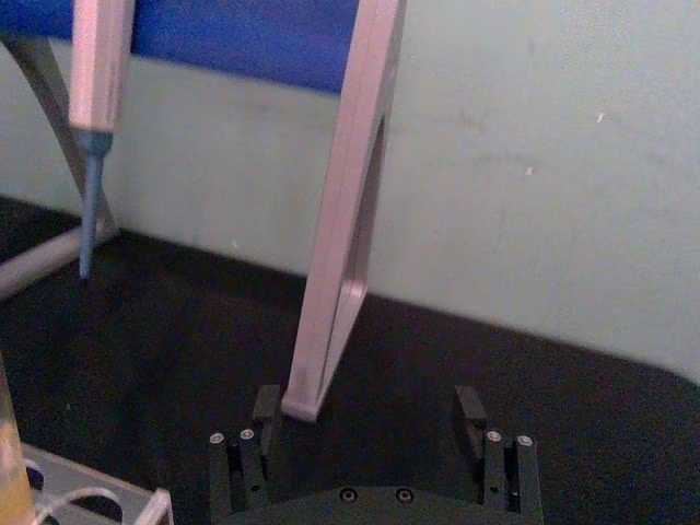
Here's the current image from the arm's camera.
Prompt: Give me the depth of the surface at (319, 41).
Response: Somewhere near 237 mm.

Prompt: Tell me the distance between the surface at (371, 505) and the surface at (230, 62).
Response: Close to 244 mm.

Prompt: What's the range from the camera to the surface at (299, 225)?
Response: That's 437 mm.

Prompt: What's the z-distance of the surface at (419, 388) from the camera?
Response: The depth is 338 mm.

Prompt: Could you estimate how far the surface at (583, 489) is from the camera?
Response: Somewhere near 282 mm.

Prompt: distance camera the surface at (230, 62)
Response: It's 252 mm away.

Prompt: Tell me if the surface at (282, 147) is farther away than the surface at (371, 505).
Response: yes

